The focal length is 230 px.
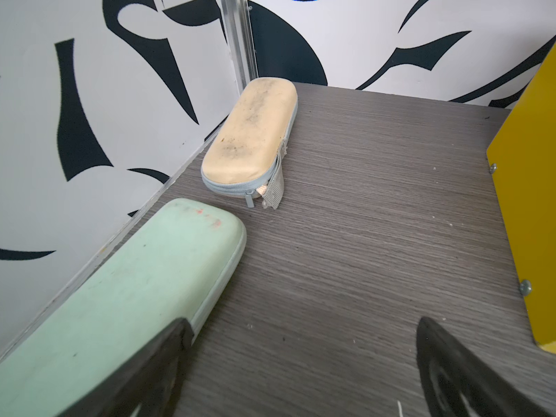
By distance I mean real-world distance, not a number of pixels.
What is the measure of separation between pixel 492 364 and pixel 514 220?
0.379 feet

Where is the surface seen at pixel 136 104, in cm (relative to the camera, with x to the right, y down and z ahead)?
(-16.5, -11.6, 28.8)

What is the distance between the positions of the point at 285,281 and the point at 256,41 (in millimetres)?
414

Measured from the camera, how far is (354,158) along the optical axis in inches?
10.43

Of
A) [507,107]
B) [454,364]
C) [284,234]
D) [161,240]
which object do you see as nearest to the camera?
[454,364]

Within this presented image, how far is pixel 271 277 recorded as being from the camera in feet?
0.617

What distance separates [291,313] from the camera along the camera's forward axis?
0.557 ft

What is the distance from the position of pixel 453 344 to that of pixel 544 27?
43.1 centimetres

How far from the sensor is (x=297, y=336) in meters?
0.160

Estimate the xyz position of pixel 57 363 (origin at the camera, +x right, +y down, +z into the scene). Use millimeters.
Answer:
(-107, 71, 129)

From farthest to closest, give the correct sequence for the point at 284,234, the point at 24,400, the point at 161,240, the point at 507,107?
1. the point at 507,107
2. the point at 284,234
3. the point at 161,240
4. the point at 24,400

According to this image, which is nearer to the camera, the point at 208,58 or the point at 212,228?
the point at 212,228

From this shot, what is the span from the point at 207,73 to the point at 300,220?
0.299 m

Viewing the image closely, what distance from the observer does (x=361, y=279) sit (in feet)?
0.583

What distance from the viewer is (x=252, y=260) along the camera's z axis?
199 millimetres

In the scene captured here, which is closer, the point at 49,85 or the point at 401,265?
the point at 401,265

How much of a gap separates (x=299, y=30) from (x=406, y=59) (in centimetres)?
18.2

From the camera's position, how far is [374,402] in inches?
5.27

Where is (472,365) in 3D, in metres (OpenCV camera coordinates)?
(0.056, 0.042, 0.063)

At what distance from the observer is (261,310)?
0.570 ft

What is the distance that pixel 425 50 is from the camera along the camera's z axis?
0.325 m

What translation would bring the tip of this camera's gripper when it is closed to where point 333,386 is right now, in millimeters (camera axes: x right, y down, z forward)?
(25, 53, 46)

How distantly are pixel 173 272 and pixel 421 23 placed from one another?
42.3 cm

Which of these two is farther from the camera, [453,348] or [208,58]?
[208,58]

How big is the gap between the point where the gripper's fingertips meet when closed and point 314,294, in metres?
0.084

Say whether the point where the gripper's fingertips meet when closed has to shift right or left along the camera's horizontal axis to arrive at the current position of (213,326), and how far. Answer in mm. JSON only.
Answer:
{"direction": "left", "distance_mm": 53}

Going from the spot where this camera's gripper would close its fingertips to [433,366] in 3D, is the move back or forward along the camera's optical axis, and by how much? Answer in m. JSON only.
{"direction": "back", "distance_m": 0.017}
